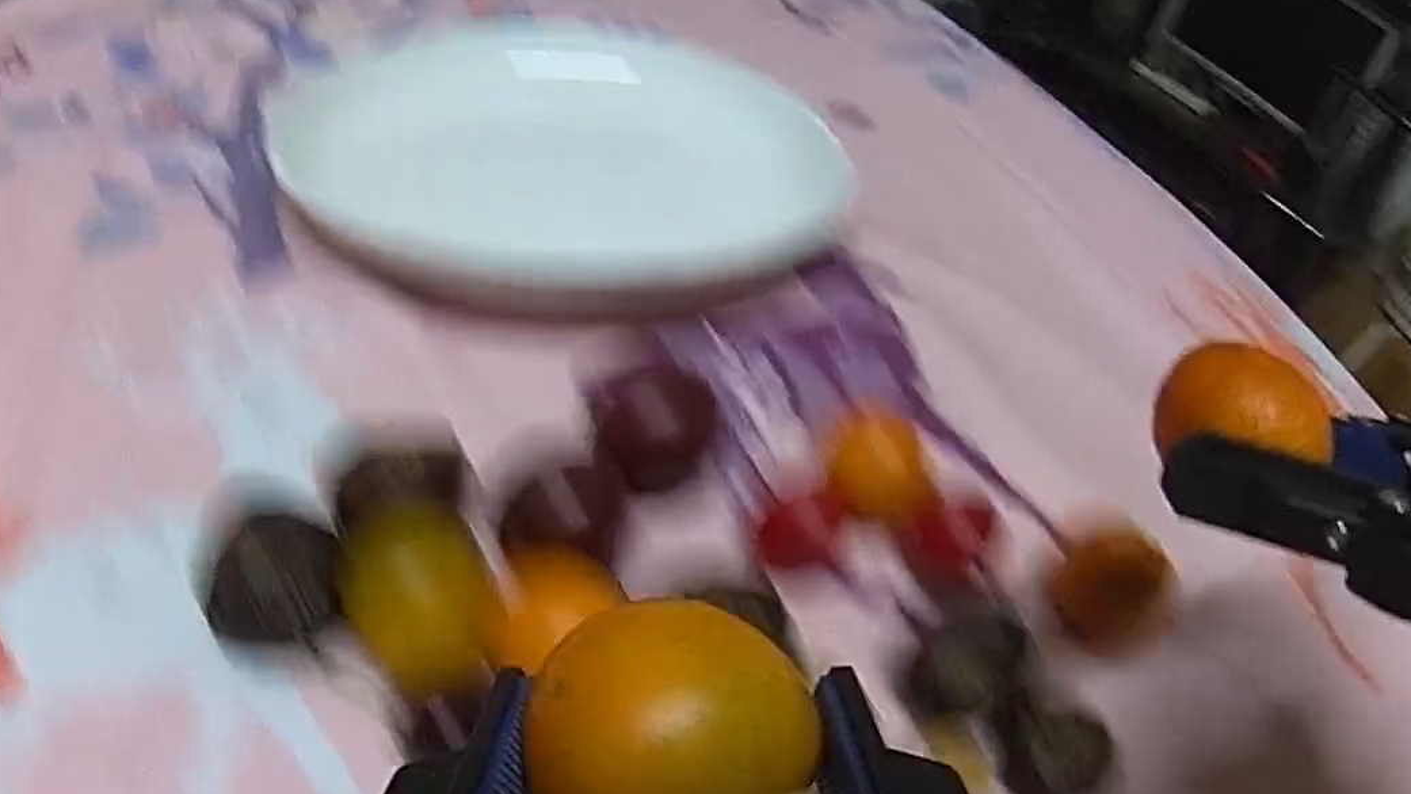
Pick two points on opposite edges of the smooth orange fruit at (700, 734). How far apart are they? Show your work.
True span ≈ 3.9 cm
Endpoints: (526, 734), (820, 734)
Span in the image = 820 - 526 = 294 px
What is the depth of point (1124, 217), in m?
0.439
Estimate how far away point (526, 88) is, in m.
0.401
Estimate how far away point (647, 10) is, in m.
0.532
